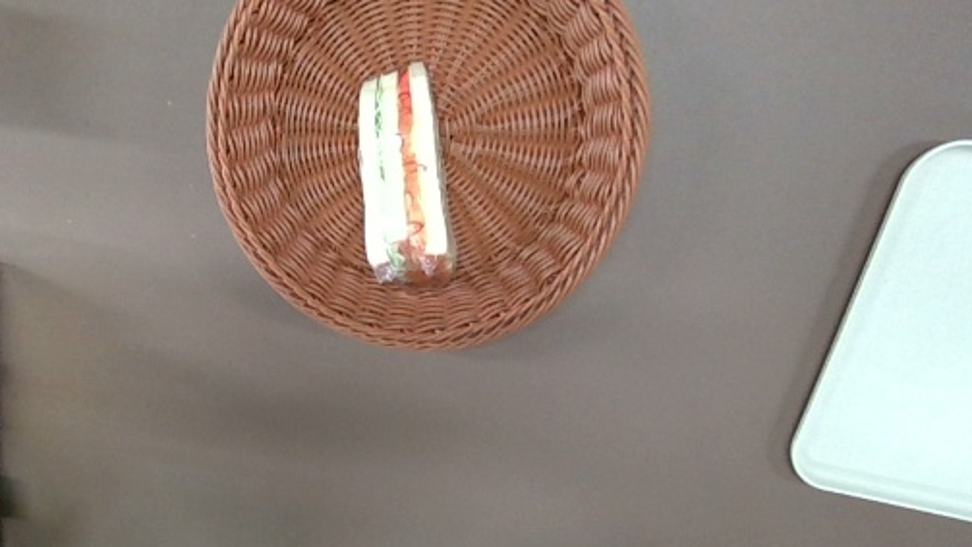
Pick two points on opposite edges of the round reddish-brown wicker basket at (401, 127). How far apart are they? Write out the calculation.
Actual size ≈ 29.0 cm
Opposite edges: (207, 127), (646, 127)
Apparent size = 646 − 207 = 439 px
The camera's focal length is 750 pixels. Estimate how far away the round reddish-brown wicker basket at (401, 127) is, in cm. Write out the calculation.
Distance = focal length × actual size ÷ apparent size = 750 × 29.0 ÷ 439 = 49.5 cm
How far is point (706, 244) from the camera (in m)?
0.545
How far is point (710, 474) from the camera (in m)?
0.602
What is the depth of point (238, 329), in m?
0.616
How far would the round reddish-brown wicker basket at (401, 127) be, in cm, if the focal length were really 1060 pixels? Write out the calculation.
Distance = focal length × actual size ÷ apparent size = 1060 × 29.0 ÷ 439 = 70.0 cm
